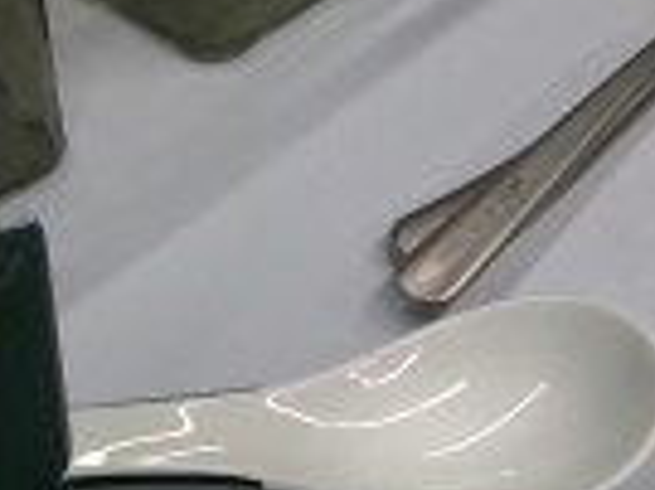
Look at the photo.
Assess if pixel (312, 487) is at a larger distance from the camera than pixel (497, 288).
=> no
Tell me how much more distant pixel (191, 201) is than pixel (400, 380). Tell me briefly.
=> Relative to pixel (400, 380), pixel (191, 201) is further back by 3.8 centimeters.
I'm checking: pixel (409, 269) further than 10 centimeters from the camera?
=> yes
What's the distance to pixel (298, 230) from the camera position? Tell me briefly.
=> The estimated depth of pixel (298, 230) from the camera is 22.4 centimeters.
